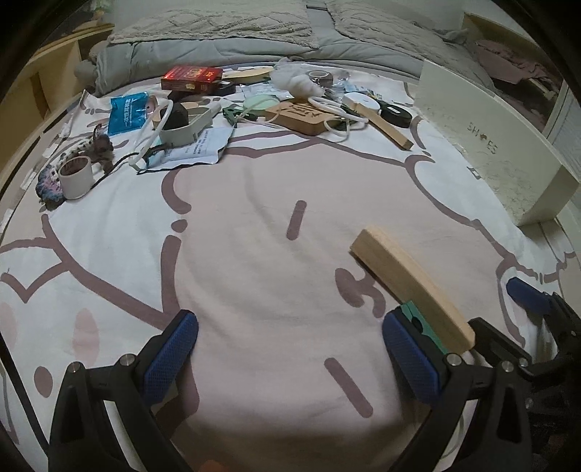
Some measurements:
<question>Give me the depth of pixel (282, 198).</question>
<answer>15.5 cm.</answer>
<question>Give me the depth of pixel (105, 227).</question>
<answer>13.6 cm.</answer>
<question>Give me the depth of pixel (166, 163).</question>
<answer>18.2 cm.</answer>
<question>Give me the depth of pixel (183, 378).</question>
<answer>8.8 cm.</answer>
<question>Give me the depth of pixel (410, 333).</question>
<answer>8.2 cm.</answer>
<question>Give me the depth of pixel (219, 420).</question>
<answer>7.7 cm.</answer>
